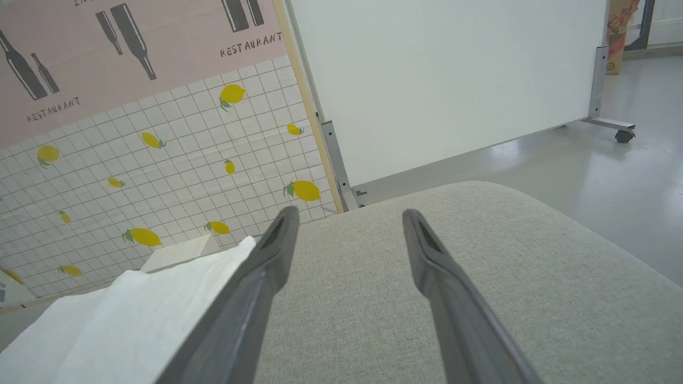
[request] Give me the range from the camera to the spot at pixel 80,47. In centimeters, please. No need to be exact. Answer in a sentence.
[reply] The depth of the spot at pixel 80,47 is 65 cm.
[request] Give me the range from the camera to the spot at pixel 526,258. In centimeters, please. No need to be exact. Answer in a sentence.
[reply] The depth of the spot at pixel 526,258 is 27 cm.
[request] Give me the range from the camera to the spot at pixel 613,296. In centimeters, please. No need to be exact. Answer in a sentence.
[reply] The depth of the spot at pixel 613,296 is 21 cm.
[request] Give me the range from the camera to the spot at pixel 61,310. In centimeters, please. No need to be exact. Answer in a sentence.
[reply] The depth of the spot at pixel 61,310 is 37 cm.
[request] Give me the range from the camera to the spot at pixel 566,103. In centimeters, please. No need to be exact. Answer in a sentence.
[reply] The depth of the spot at pixel 566,103 is 108 cm.
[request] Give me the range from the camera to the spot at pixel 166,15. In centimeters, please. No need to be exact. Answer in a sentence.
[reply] The depth of the spot at pixel 166,15 is 65 cm.
